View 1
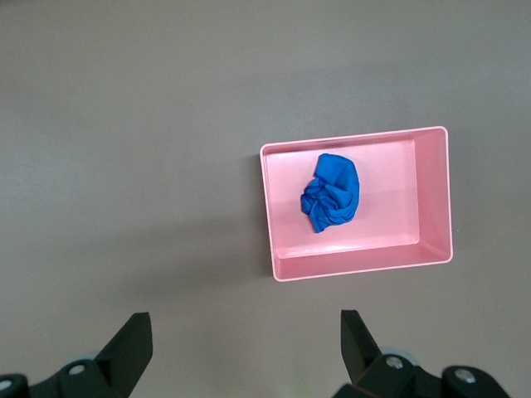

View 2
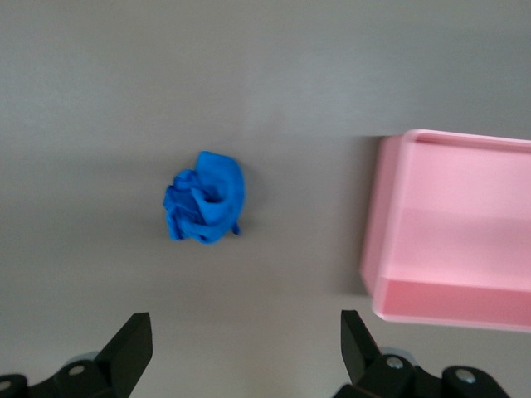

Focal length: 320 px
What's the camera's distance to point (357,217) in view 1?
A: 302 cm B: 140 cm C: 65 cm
C: 65 cm
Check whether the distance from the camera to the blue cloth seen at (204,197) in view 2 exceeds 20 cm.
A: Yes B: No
A: Yes
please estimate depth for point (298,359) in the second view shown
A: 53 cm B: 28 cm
A: 53 cm
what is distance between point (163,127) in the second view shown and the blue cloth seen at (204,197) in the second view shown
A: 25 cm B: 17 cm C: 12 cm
C: 12 cm
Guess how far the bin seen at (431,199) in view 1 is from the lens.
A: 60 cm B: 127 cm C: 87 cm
A: 60 cm
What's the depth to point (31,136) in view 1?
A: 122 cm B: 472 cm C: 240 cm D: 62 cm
D: 62 cm
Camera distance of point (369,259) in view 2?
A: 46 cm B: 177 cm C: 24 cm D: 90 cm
A: 46 cm
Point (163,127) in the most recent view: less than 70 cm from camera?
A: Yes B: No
A: Yes
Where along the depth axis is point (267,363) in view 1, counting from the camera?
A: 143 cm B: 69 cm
B: 69 cm
